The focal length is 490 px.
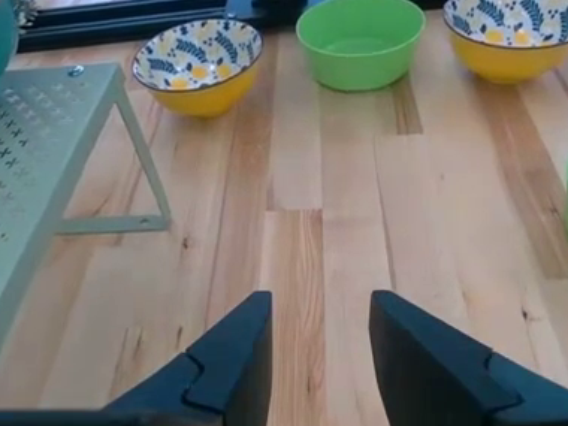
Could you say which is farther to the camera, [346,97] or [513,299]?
[346,97]

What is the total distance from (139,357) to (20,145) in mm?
146

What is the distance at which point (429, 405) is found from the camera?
74mm

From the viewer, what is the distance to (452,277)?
12.43 inches

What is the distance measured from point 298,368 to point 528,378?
232 millimetres

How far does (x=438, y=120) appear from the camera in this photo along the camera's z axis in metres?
0.425

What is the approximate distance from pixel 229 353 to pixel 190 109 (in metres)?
0.387

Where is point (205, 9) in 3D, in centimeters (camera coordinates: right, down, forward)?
(-9.7, -25.0, 60.3)

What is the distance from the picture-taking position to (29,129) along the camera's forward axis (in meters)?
0.247

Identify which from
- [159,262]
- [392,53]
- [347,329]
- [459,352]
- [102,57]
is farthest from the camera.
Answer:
[102,57]

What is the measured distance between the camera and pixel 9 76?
0.287 meters

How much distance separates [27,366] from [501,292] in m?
0.307

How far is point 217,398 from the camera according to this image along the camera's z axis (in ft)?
0.197

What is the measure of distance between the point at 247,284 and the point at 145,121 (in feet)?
0.752

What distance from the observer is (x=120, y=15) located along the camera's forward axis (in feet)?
2.058

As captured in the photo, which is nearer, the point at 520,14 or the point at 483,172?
the point at 483,172

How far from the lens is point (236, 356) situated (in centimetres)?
7.2

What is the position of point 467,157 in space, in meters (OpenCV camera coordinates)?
(0.146, -0.044, 0.390)

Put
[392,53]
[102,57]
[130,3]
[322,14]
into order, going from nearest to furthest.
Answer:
[392,53] < [322,14] < [102,57] < [130,3]

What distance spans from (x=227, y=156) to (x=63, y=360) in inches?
8.24

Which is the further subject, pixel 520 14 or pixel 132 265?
pixel 520 14

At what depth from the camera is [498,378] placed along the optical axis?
0.215 ft

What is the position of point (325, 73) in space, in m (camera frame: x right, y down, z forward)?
(0.038, -0.129, 0.458)
